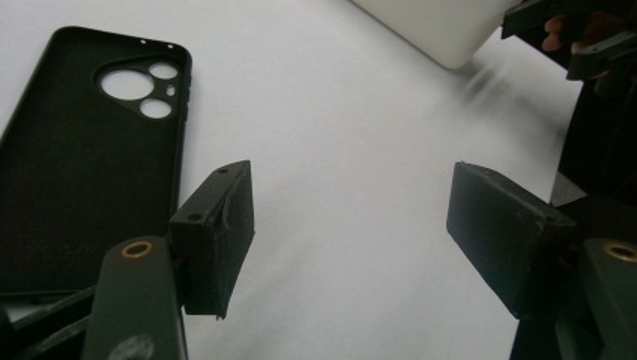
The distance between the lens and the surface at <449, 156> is 27.3 cm.
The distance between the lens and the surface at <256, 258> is 16.9 cm.
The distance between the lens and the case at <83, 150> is 16.8 cm.
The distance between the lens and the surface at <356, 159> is 23.5 cm.
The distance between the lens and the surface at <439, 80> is 34.2 cm.
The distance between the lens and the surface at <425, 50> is 35.6 cm.
